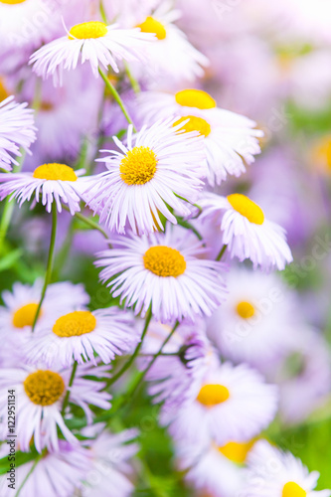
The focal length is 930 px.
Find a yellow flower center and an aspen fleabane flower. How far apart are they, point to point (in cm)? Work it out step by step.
Yellow flower center: pixel (55, 172), depth ≈ 28.3 cm
Aspen fleabane flower: pixel (163, 274), depth ≈ 28.0 cm
Difference in the image plane ≈ 4.6 cm
Depth difference = 28.3 − 28.0 = 0.3 cm
Distance = √(difference in the image plane² + depth difference²) = √(4.6² + 0.3²) = 4.6 cm
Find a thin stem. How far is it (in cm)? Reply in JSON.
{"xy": [48, 262], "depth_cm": 28.4}
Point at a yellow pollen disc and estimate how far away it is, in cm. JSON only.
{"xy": [75, 324], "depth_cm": 28.1}
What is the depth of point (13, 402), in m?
0.282
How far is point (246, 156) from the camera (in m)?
0.287
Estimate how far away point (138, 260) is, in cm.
28.5
